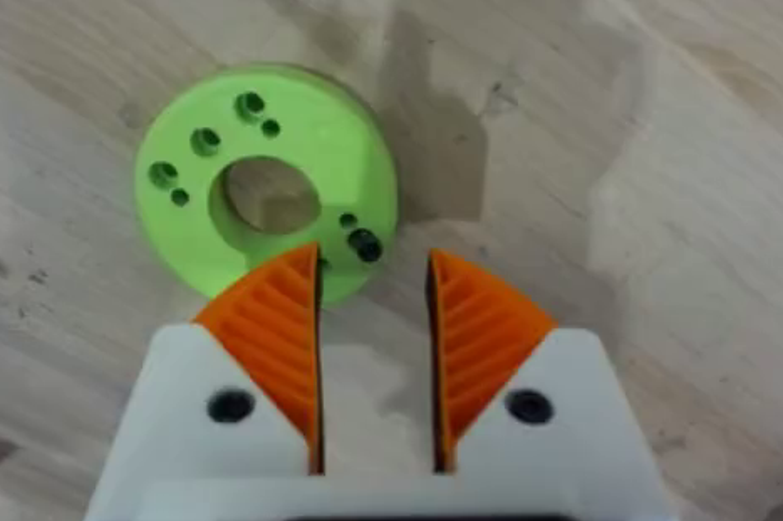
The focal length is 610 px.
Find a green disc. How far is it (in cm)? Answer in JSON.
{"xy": [262, 111], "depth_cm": 19.4}
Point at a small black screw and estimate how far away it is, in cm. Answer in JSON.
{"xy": [530, 407], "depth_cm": 13.8}
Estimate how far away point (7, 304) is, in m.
0.251
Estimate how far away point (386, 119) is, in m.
0.208
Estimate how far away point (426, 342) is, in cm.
25.2
